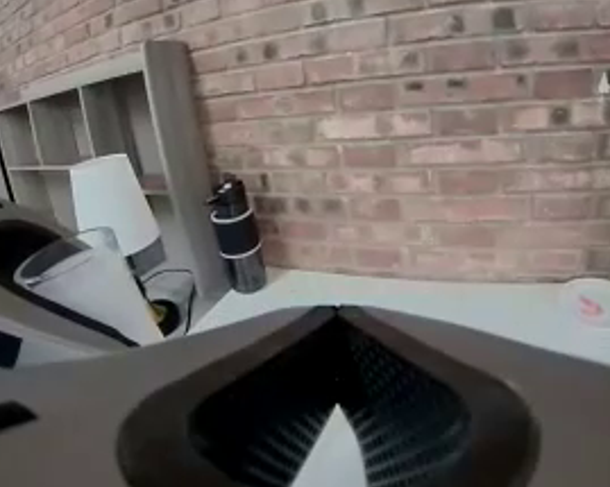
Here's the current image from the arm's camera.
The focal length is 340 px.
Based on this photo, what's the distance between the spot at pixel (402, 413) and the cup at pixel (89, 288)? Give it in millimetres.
132 millimetres
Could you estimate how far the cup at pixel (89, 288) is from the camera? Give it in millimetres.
143 millimetres
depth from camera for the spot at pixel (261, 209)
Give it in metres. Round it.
0.81 metres
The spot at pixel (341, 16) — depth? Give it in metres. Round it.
0.52 metres
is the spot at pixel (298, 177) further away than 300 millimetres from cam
yes
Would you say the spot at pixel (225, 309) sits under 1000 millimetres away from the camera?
yes
